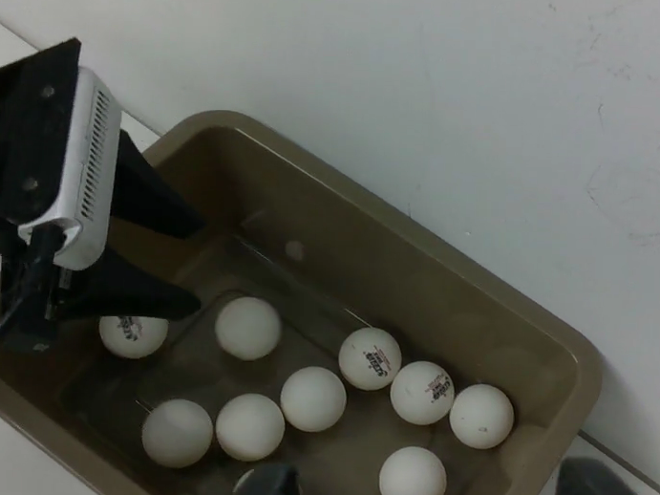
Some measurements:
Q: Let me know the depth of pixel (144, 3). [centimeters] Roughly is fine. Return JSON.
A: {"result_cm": 57}
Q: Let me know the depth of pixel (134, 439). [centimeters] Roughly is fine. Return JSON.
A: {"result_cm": 54}
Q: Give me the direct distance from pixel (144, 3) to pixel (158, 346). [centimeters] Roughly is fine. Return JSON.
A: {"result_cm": 21}
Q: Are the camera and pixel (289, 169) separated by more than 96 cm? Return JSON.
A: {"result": false}
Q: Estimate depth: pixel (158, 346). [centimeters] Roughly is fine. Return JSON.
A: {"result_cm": 56}
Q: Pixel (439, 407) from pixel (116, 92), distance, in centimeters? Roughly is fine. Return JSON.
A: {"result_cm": 35}
